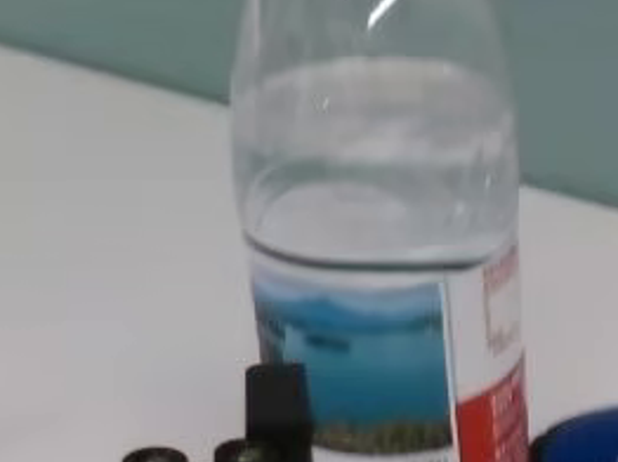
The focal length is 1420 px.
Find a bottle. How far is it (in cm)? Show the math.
Location: (371, 86)
Opposite edges: (233, 172), (515, 150)
Span in the image = √((515 − 233)² + (172 − 150)²) = 283 px
Real span ≈ 6.2 cm
Depth = focal length × real span / span in the image = 1420 × 6.2 / 283 = 31.1 cm
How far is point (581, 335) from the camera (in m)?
0.534
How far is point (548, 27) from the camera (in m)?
0.630
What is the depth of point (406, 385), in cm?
30.7
